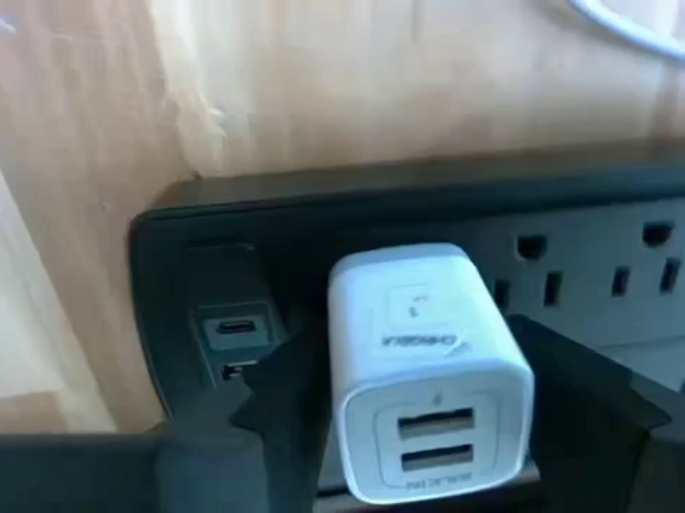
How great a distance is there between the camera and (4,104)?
113 mm

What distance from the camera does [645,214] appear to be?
103 millimetres

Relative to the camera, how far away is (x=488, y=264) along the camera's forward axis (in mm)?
106

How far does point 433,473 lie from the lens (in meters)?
0.079

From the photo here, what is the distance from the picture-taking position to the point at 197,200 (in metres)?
0.105

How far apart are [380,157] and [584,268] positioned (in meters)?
0.060

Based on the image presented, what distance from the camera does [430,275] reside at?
0.091 metres

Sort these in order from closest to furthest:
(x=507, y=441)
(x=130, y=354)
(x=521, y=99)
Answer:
(x=507, y=441) → (x=521, y=99) → (x=130, y=354)

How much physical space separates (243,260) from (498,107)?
0.257 ft

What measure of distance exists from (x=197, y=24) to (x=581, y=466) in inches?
4.66

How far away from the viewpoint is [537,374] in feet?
0.276

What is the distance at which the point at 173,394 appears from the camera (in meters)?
0.117

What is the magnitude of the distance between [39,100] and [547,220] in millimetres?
121

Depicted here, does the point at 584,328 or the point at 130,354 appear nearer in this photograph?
the point at 584,328

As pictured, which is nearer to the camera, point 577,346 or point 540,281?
point 577,346

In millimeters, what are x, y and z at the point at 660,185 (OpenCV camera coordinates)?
(74, -16, 101)

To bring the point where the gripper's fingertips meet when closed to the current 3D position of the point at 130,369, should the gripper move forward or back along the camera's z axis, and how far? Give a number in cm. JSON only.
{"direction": "forward", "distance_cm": 4.3}

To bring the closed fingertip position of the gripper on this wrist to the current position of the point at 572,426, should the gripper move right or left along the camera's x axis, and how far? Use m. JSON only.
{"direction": "right", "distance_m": 0.018}

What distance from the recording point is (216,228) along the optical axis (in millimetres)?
101

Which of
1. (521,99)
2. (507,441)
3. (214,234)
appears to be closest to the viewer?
(507,441)

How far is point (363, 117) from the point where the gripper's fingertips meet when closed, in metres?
0.058

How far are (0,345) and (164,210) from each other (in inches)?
3.24

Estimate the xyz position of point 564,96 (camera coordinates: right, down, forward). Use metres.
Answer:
(0.061, -0.044, 0.122)

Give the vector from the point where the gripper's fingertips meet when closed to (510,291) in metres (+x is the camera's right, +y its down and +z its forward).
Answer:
(0.021, -0.010, 0.002)

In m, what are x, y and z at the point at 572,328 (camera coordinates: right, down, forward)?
(0.060, 0.019, 0.115)

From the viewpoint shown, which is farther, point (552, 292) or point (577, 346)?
point (552, 292)
